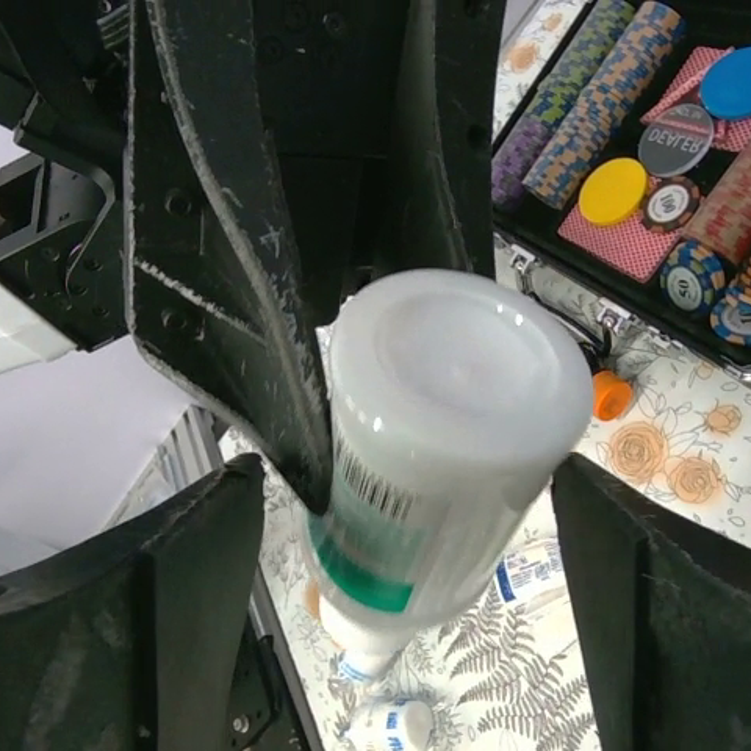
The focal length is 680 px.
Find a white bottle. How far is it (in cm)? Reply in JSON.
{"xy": [457, 374], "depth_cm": 10.8}
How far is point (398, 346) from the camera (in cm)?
10.9
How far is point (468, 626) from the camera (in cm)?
47.1
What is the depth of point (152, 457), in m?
0.88
